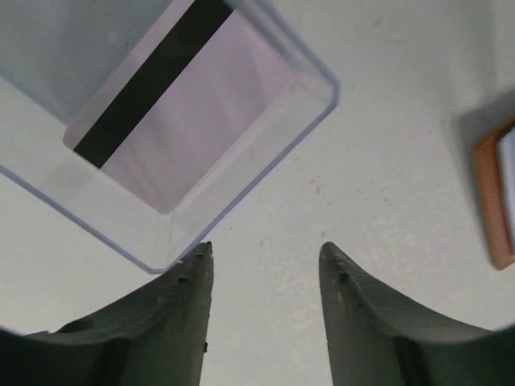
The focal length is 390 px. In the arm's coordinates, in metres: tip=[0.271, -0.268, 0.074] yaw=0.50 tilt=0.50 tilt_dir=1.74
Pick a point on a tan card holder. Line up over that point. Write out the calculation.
Tan card holder: pixel (484, 151)
Going straight down, the gripper lands at: (244, 192)
Error right in the picture ≈ 0.128 m
Error up in the picture ≈ 0.019 m
Picture right, in the arm's axes = (cos(yaw), sin(yaw)) = (cos(0.50), sin(0.50)) = (0.878, 0.479)
Picture up, in the arm's axes = (-sin(yaw), cos(yaw)) = (-0.479, 0.878)
Move = error right * picture right + error up * picture up = 0.128 * (0.878, 0.479) + 0.019 * (-0.479, 0.878) = (0.103, 0.078) m
Goal = tip + move = (0.271, -0.268) + (0.103, 0.078) = (0.374, -0.190) m
Distance to move = sqrt(0.103^2 + 0.078^2) = 0.129 m
Already lined up (within 0.02 m)? 0.129 >= 0.02, so no
